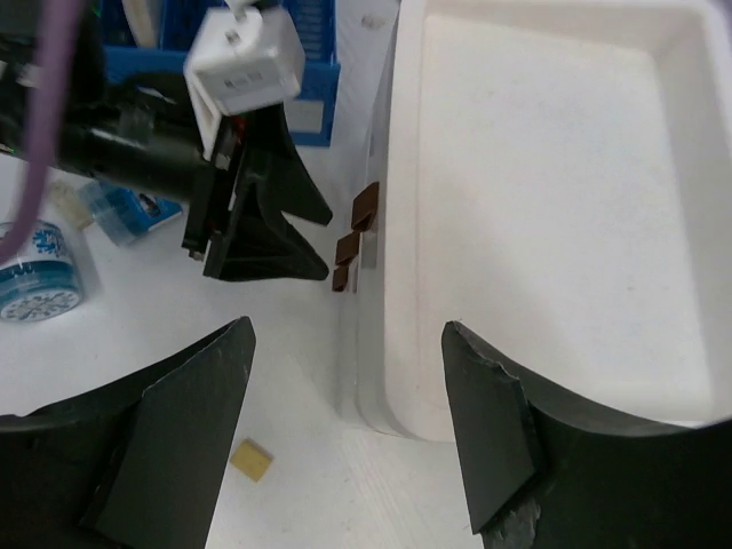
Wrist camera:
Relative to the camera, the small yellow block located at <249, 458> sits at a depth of 40.5 cm.
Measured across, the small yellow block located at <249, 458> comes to 3.2 cm.
